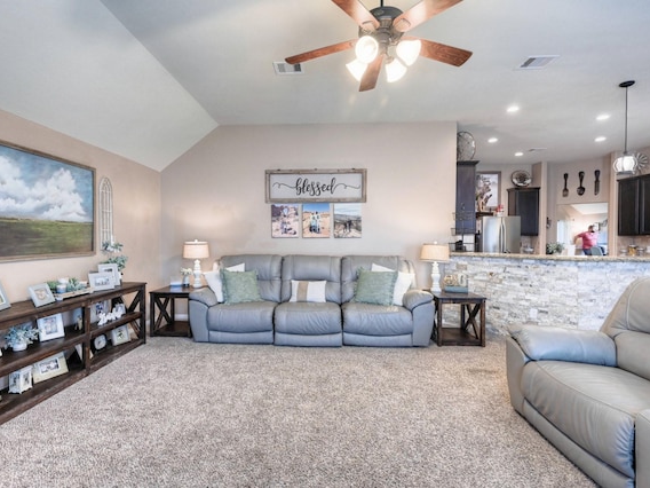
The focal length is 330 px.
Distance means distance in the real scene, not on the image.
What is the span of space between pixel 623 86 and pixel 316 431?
14.8 ft

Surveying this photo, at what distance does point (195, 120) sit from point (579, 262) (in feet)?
16.4

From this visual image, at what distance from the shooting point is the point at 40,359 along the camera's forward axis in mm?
2367

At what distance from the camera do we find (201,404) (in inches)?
93.1

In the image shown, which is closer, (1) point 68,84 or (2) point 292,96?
(1) point 68,84

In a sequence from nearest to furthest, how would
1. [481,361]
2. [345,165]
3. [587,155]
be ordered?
[481,361], [345,165], [587,155]

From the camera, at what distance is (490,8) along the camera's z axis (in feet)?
7.72

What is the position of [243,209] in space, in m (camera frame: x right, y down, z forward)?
(-1.21, -0.51, 4.75)

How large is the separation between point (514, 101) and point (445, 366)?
3.16 m

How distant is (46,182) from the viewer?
2.80 m

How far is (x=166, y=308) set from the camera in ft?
14.4

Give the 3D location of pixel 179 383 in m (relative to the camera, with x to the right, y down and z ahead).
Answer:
(-1.24, 1.18, 2.71)

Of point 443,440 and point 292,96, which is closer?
point 443,440

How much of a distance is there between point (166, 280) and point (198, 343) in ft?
5.05

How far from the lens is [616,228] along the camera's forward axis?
6.35 meters

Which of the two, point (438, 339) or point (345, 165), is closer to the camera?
point (438, 339)

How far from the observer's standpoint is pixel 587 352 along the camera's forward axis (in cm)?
221

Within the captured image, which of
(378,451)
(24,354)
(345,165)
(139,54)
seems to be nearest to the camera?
(378,451)

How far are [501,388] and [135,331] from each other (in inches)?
149

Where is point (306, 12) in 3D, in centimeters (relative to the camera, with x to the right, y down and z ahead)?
(-14, -165, 233)

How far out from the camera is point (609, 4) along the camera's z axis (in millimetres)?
2335

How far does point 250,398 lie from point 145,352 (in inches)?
64.8

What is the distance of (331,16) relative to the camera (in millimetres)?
2390
